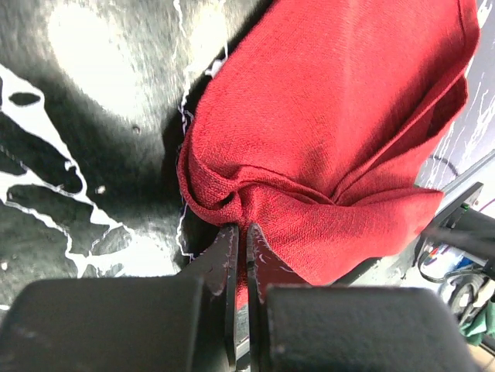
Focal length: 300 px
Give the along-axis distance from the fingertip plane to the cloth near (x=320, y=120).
~0.055 m

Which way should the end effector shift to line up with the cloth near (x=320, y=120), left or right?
right

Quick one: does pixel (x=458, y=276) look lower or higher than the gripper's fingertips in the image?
lower

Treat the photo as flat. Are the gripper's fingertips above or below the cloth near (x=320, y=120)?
below

